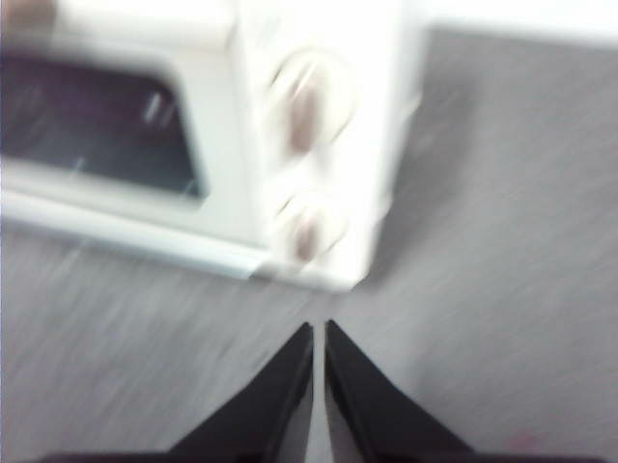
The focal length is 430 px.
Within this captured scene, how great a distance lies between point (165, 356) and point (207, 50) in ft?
0.62

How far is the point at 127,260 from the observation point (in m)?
0.33

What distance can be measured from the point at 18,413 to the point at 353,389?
0.26 meters

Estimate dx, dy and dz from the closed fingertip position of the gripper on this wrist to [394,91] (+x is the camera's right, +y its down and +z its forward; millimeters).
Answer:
(31, -88, 59)

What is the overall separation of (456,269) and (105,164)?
0.25m

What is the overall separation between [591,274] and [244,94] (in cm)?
27.6

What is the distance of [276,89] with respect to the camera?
0.19 m

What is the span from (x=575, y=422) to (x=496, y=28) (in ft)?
1.69

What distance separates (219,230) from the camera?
28.1cm

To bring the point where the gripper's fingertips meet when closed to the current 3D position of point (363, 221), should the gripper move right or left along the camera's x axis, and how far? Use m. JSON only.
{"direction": "right", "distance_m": 0.024}

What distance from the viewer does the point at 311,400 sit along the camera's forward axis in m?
0.11

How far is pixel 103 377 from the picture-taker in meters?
0.27

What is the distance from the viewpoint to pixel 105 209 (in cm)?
30.6

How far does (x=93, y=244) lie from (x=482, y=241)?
0.991 ft

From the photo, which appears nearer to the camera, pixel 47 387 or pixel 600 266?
pixel 47 387

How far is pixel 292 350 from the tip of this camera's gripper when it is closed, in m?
0.02

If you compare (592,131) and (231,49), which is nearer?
(231,49)

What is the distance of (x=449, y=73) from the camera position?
51.1 cm

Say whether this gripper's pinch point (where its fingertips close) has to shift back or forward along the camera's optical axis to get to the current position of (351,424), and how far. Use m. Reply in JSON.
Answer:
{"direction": "back", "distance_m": 0.048}

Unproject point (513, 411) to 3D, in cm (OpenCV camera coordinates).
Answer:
(11.3, 10.4, 25.1)

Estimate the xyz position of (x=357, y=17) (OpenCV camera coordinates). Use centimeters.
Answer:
(1.5, -7.6, 15.6)

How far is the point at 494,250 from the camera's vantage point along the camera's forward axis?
1.091 feet

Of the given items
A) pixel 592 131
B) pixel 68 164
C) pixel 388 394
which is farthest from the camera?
pixel 592 131

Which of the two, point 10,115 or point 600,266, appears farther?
point 600,266

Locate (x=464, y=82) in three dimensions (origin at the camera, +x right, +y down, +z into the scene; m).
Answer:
(0.169, -0.168, 0.498)

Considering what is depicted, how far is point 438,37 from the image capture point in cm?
57.1

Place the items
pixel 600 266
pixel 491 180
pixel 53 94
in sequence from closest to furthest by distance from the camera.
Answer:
pixel 53 94 < pixel 600 266 < pixel 491 180
